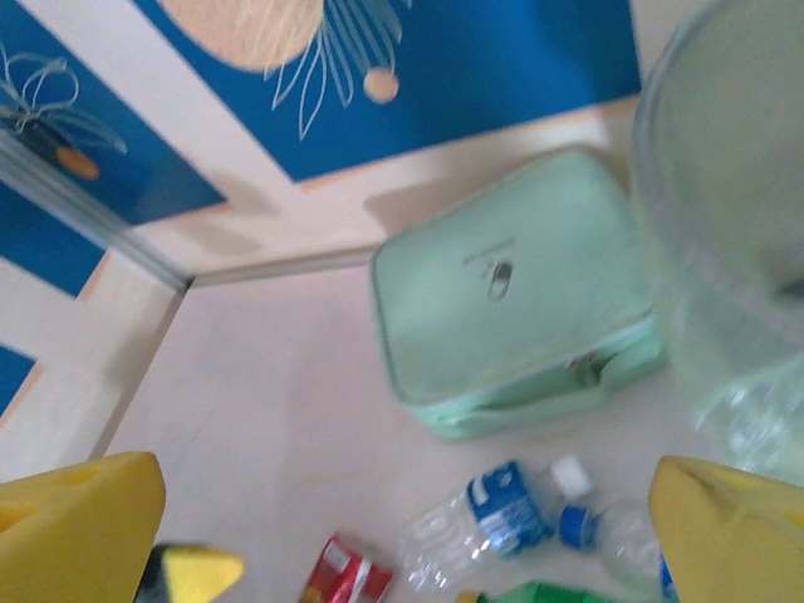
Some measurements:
### If the arm jogs its gripper a bit to the right in the camera image, does that move it toward or away from the blue cap at (x=579, y=521)?
toward

### Using clock directions with 12 straight ahead, is the blue cap at (x=579, y=521) nearer 9 o'clock or 3 o'clock for someone behind the camera facing the same way?
3 o'clock

